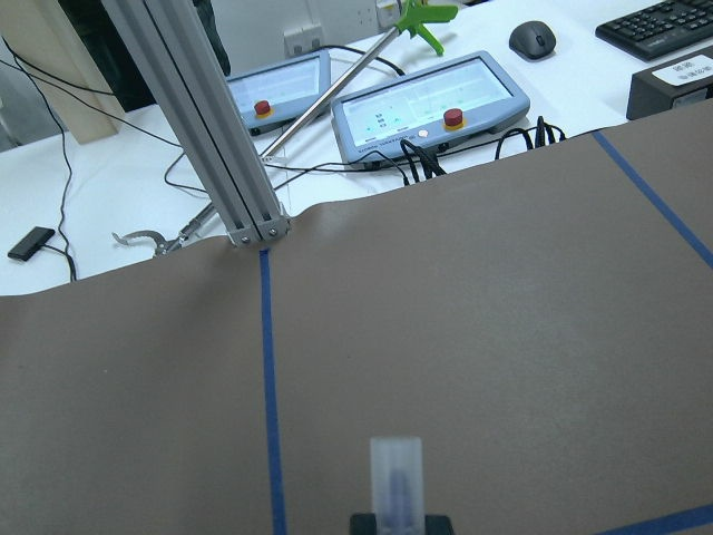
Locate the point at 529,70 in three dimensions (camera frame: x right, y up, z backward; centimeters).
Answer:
(30.6, 34.5, -90.9)

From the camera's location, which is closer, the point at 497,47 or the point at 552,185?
the point at 552,185

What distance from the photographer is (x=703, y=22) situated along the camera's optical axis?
0.852 meters

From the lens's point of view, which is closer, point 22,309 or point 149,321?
point 149,321

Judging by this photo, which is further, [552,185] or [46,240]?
[46,240]

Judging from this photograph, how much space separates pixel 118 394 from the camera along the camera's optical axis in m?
0.490

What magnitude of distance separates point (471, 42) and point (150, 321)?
83.1 centimetres

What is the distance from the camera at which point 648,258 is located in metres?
0.455

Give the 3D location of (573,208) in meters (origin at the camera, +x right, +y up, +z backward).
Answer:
(0.218, 0.057, -0.517)

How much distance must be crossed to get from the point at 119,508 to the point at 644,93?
0.785m

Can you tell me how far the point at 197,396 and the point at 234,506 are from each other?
0.114m

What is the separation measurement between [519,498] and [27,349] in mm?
524

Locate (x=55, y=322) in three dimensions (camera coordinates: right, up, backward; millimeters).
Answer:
(-343, -65, -583)

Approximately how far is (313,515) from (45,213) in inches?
33.74

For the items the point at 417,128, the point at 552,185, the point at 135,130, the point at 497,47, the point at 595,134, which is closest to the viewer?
the point at 552,185

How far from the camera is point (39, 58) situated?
99.8 cm

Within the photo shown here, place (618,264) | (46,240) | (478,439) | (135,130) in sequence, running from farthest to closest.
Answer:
(135,130)
(46,240)
(618,264)
(478,439)

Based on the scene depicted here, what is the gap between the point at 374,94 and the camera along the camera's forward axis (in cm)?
92.4

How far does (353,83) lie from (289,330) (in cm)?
65.7

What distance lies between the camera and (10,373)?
54.2cm

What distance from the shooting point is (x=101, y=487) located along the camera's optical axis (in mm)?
425

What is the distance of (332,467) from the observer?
39.1 cm

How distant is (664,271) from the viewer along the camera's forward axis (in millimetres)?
442
